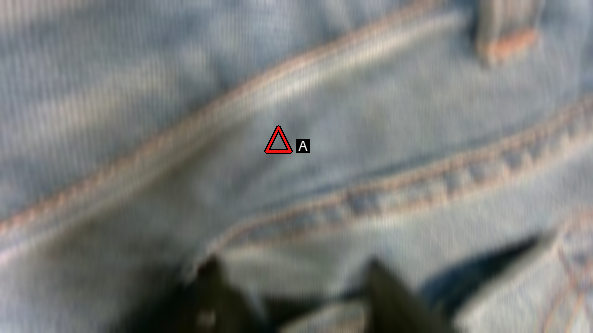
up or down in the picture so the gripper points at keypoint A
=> Up.
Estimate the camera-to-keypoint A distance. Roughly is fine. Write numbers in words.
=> Ten centimetres.
